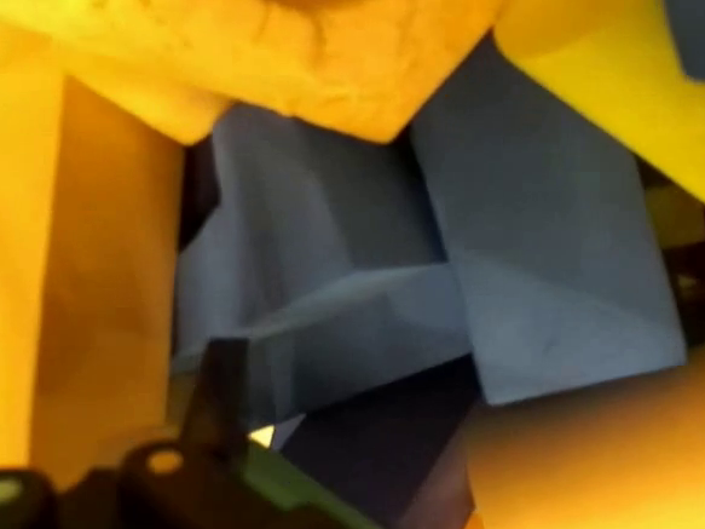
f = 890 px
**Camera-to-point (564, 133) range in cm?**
17.4

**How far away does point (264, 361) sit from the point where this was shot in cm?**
19.6

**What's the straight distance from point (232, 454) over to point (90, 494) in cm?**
2.2

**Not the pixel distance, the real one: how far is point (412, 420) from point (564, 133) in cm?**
7.0

